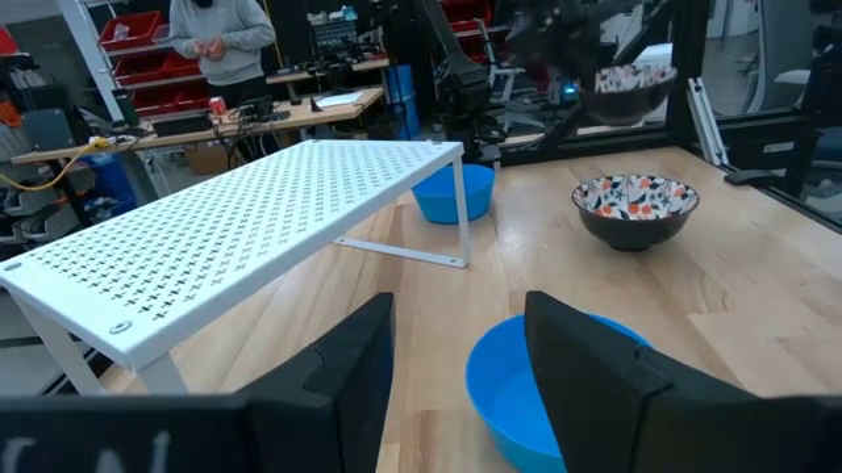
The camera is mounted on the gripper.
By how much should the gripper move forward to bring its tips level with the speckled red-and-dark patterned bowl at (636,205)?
Something like 366 millimetres.
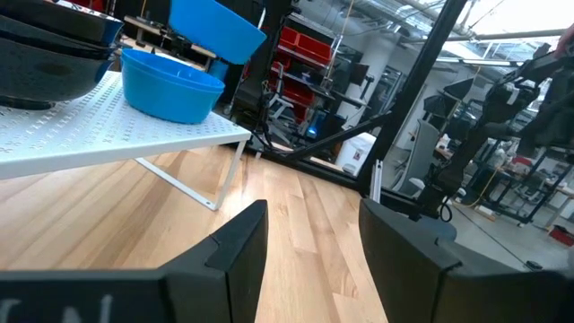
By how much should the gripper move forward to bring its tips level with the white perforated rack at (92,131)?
Something like 131 millimetres.
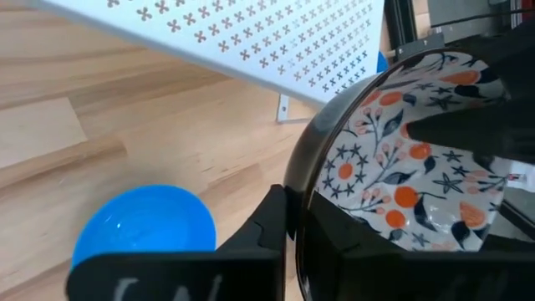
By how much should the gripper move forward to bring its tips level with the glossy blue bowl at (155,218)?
Something like 142 millimetres.
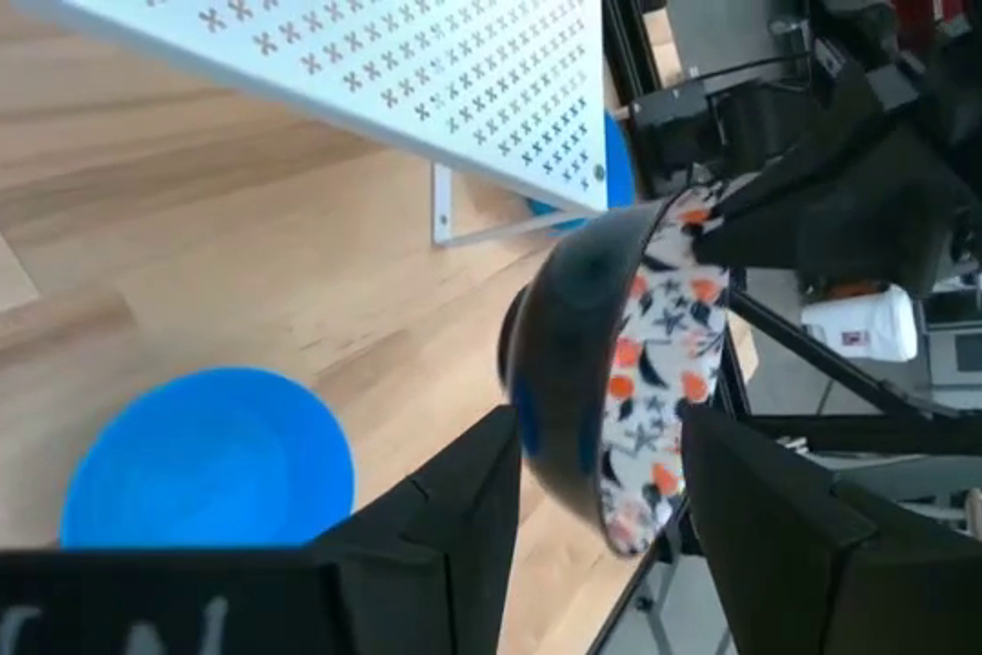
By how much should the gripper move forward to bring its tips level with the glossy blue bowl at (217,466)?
Something like 153 millimetres.
